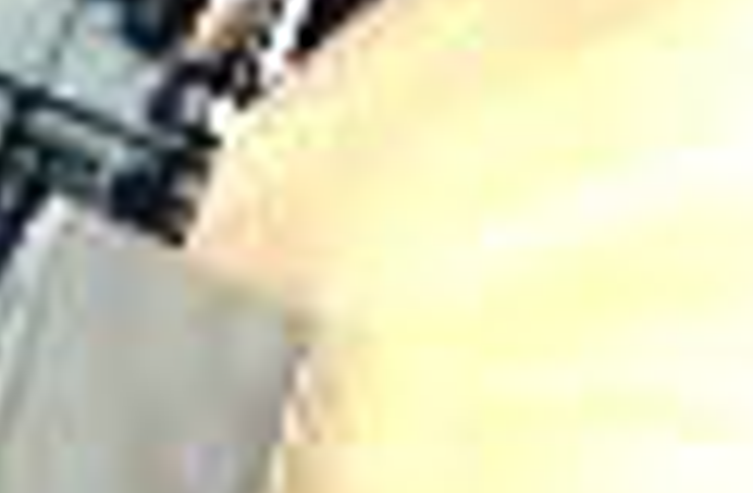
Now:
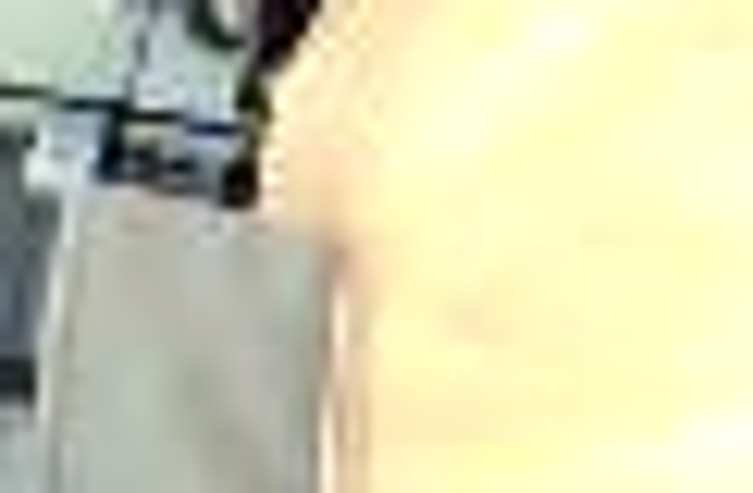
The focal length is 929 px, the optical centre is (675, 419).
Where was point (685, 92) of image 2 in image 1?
out of view
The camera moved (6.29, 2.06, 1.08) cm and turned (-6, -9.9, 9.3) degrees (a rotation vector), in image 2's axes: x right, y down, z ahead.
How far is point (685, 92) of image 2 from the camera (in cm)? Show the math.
Match in image 1: out of view, so can't triangulate
Depth ≈ 24.8 cm
